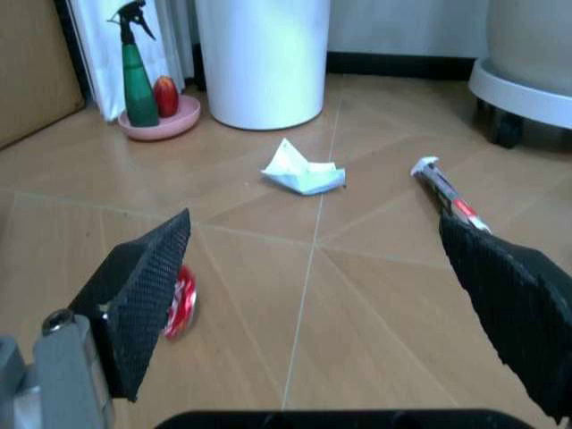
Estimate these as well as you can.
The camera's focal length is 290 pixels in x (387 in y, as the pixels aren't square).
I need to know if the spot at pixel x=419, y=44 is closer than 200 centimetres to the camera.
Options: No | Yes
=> Yes
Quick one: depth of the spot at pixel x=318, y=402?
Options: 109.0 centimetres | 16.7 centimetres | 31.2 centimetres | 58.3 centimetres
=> 31.2 centimetres
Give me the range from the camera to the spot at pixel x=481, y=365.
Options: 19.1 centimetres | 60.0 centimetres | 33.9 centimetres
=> 33.9 centimetres
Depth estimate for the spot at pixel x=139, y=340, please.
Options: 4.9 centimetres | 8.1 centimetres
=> 8.1 centimetres
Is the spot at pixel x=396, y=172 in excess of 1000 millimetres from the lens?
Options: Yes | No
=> No
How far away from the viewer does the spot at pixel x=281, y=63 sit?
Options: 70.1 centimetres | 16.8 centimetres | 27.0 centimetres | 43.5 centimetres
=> 70.1 centimetres
